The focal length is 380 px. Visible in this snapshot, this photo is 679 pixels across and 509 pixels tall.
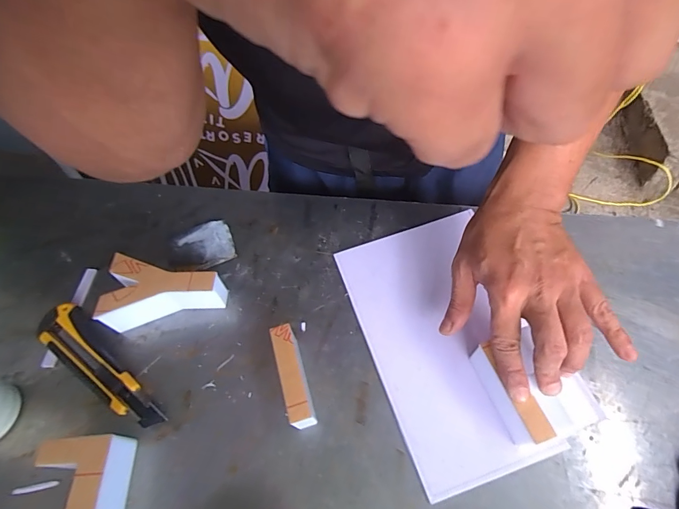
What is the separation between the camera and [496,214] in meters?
0.305

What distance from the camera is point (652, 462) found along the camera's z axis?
0.307 metres

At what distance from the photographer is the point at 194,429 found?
0.341 metres

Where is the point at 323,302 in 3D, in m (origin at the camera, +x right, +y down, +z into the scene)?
(-0.016, 0.050, 0.395)

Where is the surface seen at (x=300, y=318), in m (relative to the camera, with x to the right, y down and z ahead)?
(-0.039, 0.065, 0.387)

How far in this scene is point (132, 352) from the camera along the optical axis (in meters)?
0.378

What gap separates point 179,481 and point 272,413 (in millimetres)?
91

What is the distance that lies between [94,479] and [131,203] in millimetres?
304

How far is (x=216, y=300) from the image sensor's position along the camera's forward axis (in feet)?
1.379

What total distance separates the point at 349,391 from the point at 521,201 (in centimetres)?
22.0

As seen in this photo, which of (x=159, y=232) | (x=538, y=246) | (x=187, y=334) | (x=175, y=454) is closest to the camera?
(x=538, y=246)

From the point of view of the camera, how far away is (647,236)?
42.0 centimetres

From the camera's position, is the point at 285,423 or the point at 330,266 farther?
the point at 330,266

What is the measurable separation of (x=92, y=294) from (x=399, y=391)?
344 mm

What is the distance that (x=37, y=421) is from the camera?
1.150ft

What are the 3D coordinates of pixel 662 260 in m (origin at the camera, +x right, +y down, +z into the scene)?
(0.343, 0.007, 0.404)

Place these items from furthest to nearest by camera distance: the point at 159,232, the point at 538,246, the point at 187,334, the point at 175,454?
the point at 159,232 > the point at 187,334 > the point at 175,454 > the point at 538,246

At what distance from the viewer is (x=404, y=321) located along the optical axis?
377 mm

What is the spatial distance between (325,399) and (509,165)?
25.5 cm

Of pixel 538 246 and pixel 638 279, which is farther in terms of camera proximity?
pixel 638 279

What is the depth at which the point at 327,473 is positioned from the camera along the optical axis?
31.7 cm

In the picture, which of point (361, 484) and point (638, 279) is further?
point (638, 279)

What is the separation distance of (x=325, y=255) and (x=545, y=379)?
0.778 ft
